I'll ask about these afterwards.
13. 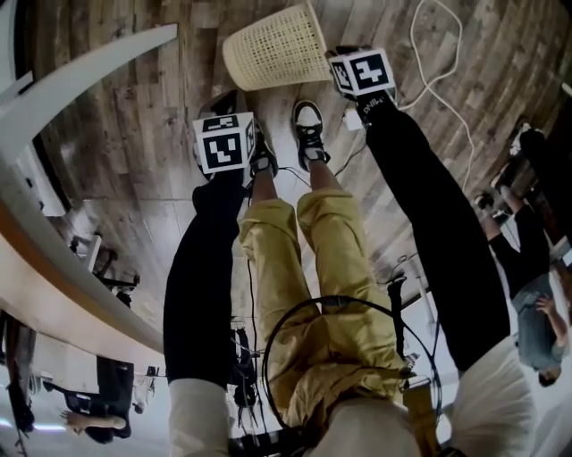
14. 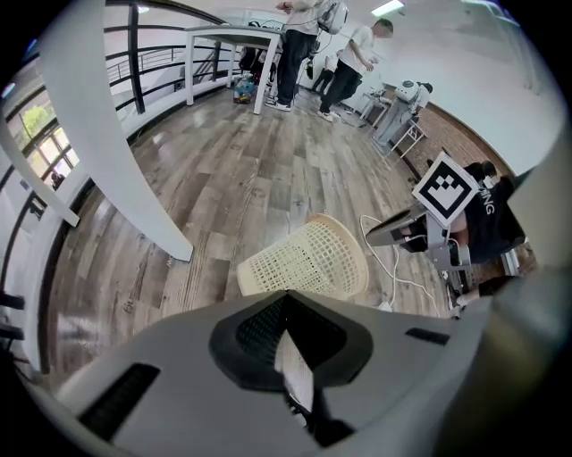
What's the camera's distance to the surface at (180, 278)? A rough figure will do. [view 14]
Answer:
Somewhere near 0.35 meters.
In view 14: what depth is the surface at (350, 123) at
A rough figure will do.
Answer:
That's 2.08 meters.
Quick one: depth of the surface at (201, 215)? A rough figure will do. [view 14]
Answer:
That's 0.47 meters.
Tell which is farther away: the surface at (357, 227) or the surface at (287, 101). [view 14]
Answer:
That would be the surface at (287, 101).
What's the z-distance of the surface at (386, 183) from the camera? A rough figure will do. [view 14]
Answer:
1.17 meters.
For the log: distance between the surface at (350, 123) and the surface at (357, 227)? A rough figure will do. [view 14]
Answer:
It's about 2.56 meters.
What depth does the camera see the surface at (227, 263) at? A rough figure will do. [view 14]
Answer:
0.43 meters or so.
